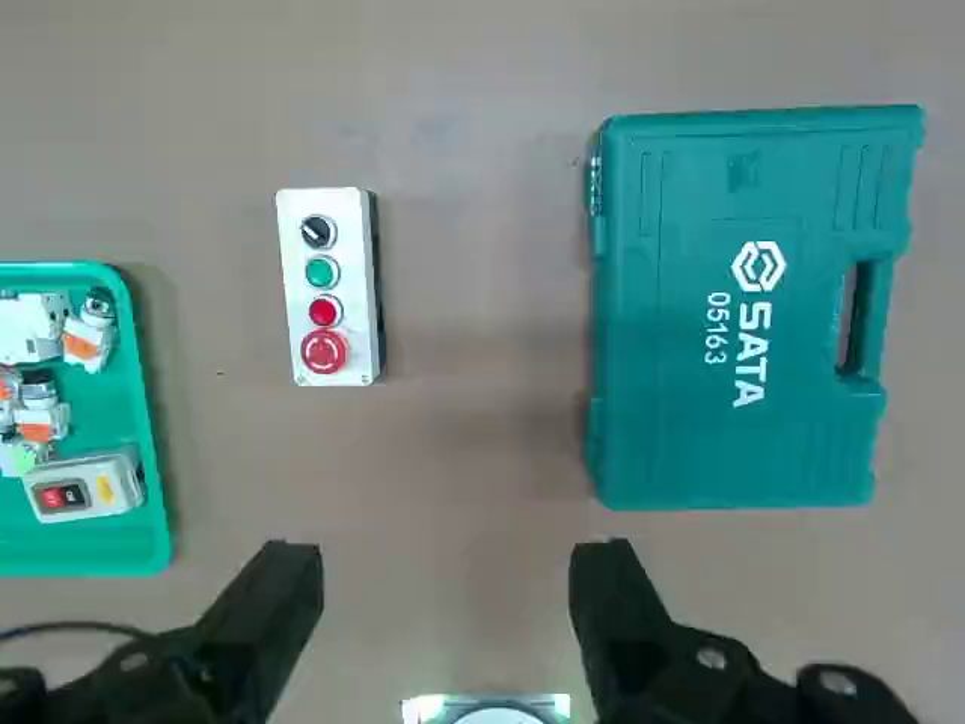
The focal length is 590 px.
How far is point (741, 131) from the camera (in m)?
0.46
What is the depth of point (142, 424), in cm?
57.9
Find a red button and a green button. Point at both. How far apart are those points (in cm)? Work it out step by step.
Red button: pixel (323, 347), depth ≈ 49.7 cm
Green button: pixel (320, 272), depth ≈ 48.8 cm
Difference in the image plane ≈ 6.3 cm
Depth difference = 49.7 - 48.8 = 0.9 cm
Distance = √(difference in the image plane² + depth difference²) = √(6.3² + 0.9²) = 6.4 cm
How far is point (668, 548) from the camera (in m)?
0.62
